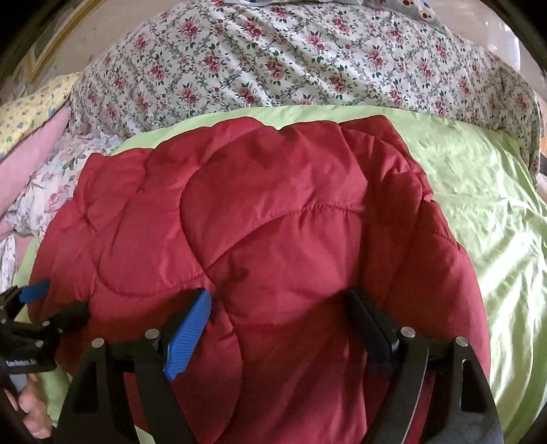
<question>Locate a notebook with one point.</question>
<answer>Not in the image.</answer>
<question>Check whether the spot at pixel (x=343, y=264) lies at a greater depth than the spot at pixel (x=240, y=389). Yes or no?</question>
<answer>Yes.</answer>
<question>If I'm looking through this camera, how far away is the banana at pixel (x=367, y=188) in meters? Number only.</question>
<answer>Banana not visible.</answer>
